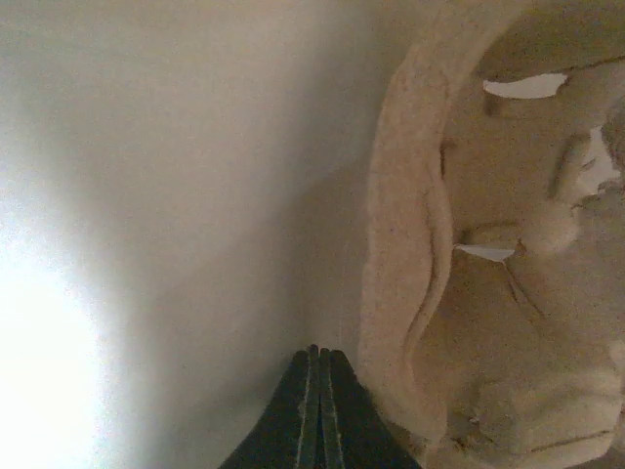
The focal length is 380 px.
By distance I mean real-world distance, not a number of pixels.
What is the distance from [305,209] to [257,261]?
0.071 feet

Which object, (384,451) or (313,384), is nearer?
(384,451)

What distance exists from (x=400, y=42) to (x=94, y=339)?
0.419ft

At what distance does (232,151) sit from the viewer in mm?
106

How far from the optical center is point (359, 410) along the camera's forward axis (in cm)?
6.5

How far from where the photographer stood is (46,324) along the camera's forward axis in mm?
91

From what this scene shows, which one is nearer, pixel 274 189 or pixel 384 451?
pixel 384 451

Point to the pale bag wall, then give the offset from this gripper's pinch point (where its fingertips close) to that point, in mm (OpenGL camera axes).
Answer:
(176, 195), offset (-38, 44, -6)

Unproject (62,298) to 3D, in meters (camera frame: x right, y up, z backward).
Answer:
(-0.060, -0.015, -0.092)

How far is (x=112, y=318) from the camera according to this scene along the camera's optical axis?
9.8 cm

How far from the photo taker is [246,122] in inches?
4.21

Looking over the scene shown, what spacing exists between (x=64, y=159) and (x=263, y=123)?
0.051 metres

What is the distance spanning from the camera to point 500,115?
113 millimetres

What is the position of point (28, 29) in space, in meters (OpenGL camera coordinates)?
(-0.061, 0.045, -0.082)

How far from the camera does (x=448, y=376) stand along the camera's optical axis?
0.380 ft

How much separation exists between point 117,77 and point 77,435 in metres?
0.091

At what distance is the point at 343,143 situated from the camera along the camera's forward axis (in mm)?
122

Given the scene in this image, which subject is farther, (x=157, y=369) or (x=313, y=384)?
(x=157, y=369)
